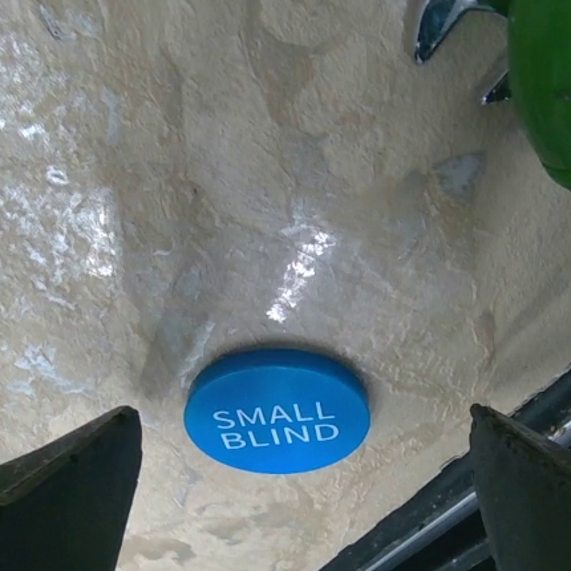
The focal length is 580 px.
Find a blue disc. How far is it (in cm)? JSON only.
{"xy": [276, 409], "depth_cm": 15.0}
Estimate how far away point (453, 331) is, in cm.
13.9
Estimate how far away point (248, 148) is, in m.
0.104
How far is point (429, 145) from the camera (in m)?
0.105
